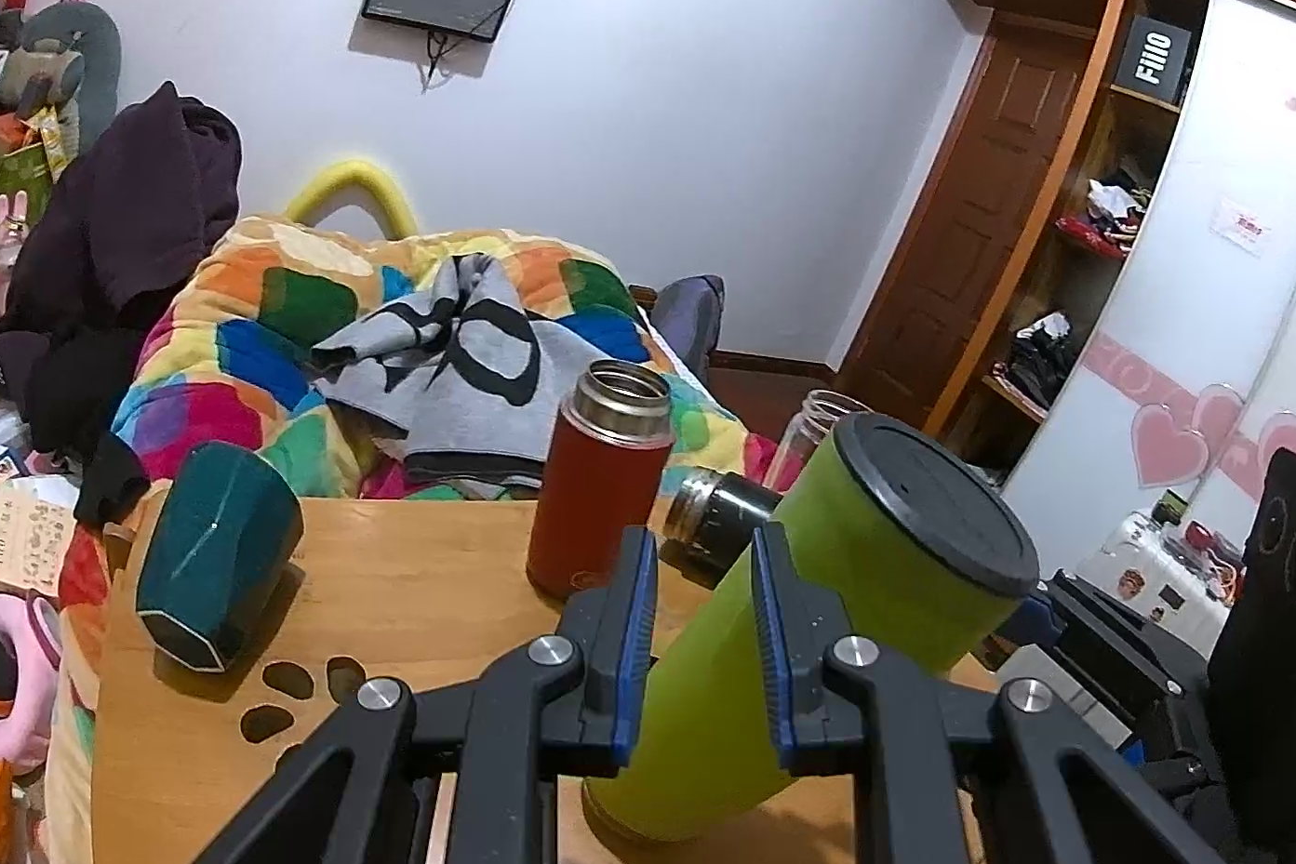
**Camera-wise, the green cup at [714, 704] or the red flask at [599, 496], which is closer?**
The green cup is closer to the camera.

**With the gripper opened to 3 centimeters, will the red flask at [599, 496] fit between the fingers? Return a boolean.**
False

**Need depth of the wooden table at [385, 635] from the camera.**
Roughly 22.8 centimeters from the viewpoint.

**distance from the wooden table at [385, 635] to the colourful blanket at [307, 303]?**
Straight line: 59.3 centimeters.

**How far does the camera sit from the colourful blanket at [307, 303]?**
61.6 centimeters or so.

